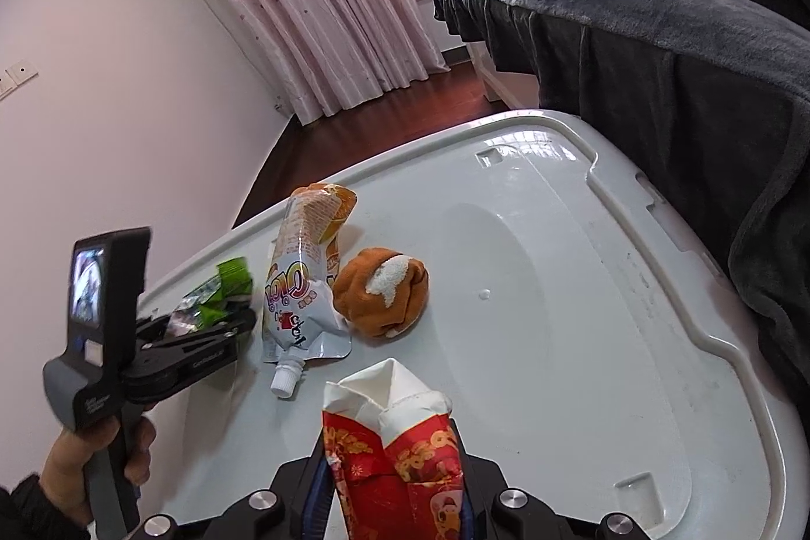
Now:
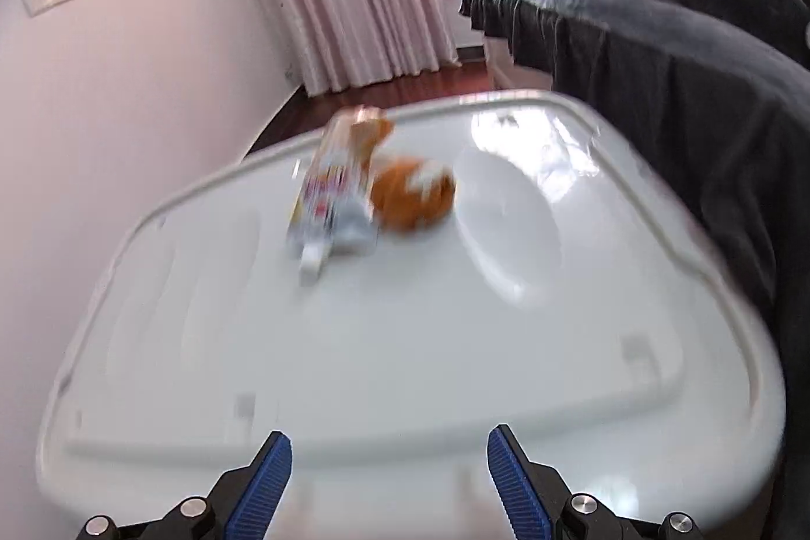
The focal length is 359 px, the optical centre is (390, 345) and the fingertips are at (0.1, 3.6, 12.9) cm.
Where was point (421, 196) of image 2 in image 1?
[385, 300]
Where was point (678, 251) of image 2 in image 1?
[697, 324]
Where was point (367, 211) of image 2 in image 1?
[335, 317]
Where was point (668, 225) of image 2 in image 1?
[685, 286]
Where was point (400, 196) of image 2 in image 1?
[363, 301]
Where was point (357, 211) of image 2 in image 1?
[325, 318]
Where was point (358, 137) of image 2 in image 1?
[317, 221]
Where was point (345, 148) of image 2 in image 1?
[302, 243]
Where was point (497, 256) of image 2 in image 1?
[476, 367]
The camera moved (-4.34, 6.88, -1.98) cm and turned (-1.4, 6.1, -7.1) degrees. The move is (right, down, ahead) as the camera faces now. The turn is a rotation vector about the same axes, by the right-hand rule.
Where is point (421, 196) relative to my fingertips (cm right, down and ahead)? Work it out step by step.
Same point in image 1: (385, 300)
Lens distortion: too large to triangulate
Depth by eye ≈ 23.2 cm
Right of the camera ≈ 2.1 cm
Down from the camera ≈ -10.2 cm
From the fingertips = (right, down, depth) − fingertips = (2.1, -10.2, 23.2) − (0.1, 3.6, 12.9) = (2.0, -13.8, 10.3) cm
Between the fingers? no
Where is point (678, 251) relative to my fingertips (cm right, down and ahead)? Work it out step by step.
Same point in image 1: (697, 324)
Lens distortion: too large to triangulate
Depth by eye ≈ 17.4 cm
Right of the camera ≈ 19.0 cm
Down from the camera ≈ -6.2 cm
From the fingertips = (right, down, depth) − fingertips = (19.0, -6.2, 17.4) − (0.1, 3.6, 12.9) = (18.9, -9.8, 4.5) cm
Between the fingers? no
